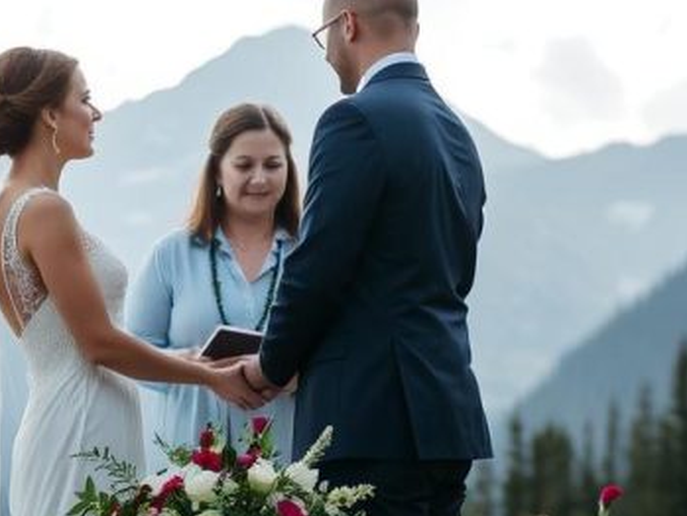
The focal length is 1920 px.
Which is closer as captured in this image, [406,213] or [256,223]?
[406,213]

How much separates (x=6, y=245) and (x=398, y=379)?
136 centimetres

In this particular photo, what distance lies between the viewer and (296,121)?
2975 inches

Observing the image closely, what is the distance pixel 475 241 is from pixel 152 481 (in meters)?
1.20

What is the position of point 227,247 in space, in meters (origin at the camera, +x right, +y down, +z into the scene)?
(-0.43, -0.04, 7.04)

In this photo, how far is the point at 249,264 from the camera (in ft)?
23.0

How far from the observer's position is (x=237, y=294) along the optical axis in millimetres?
6911

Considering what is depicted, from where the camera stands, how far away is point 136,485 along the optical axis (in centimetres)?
542

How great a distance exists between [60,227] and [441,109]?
1.21 meters

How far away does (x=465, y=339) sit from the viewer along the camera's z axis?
5.64 metres

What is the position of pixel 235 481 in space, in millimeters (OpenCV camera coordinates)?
(-303, 625, 5356)

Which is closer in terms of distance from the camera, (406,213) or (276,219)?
(406,213)

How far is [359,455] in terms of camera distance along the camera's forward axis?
17.9 feet

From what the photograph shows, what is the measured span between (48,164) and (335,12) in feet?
3.38

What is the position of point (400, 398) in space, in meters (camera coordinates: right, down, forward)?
(0.16, 0.40, 5.44)

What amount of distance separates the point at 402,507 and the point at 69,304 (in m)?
1.23

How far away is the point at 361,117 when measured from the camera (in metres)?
5.46

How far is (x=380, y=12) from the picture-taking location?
224 inches

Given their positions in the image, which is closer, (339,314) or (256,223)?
(339,314)

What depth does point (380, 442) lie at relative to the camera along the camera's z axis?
17.8 ft

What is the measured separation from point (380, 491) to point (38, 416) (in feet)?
3.91
